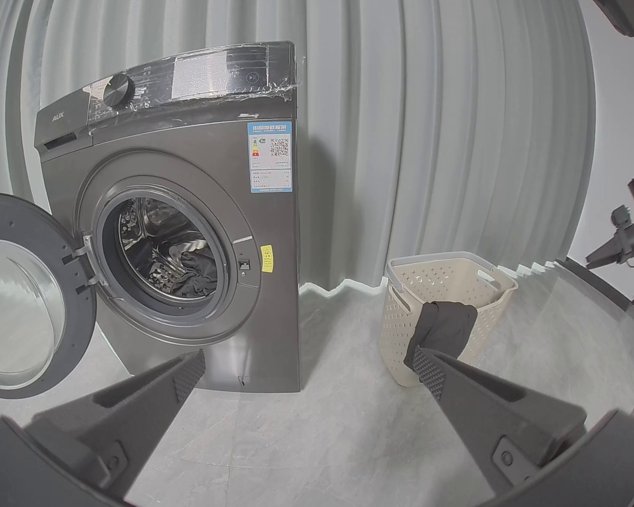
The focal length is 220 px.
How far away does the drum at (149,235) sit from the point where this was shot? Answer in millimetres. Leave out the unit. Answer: 664
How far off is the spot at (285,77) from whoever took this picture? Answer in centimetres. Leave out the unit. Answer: 26.2
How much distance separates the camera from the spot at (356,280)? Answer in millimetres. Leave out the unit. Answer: 1164
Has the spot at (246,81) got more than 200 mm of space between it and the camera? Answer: yep
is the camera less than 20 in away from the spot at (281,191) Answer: yep
